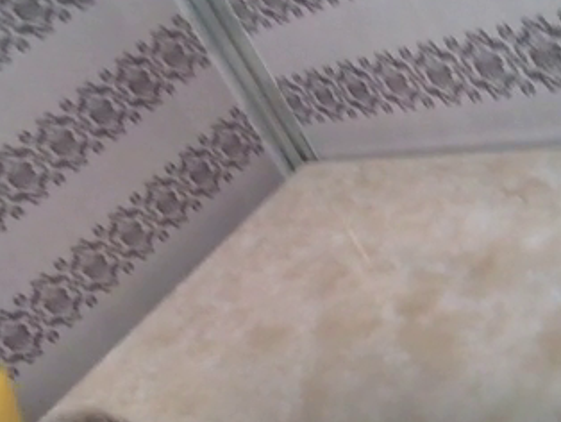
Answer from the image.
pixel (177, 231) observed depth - 0.88m
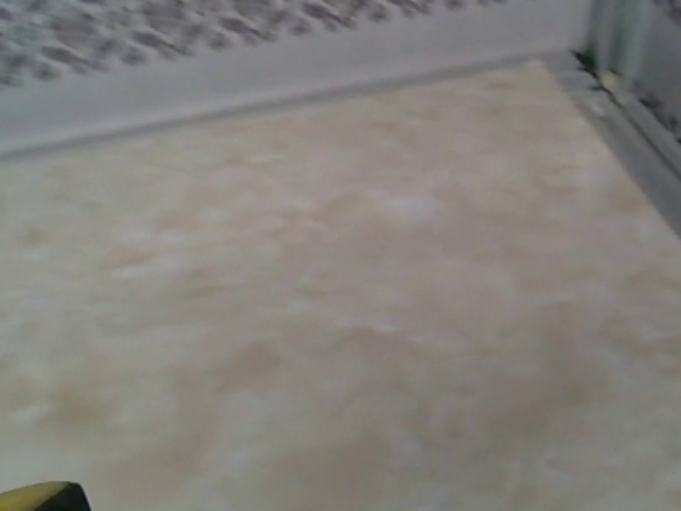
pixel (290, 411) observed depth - 0.34m
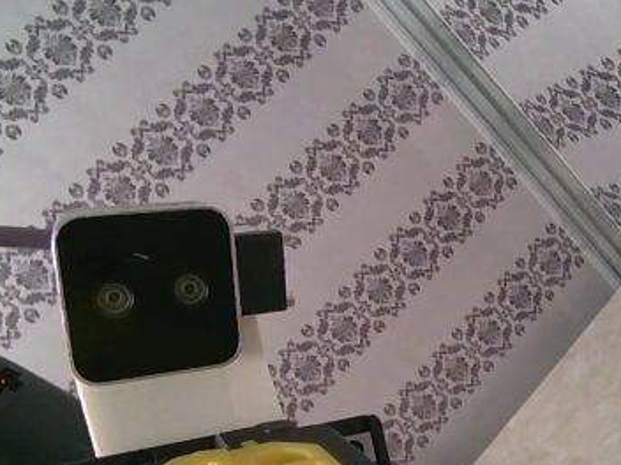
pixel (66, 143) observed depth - 0.73m
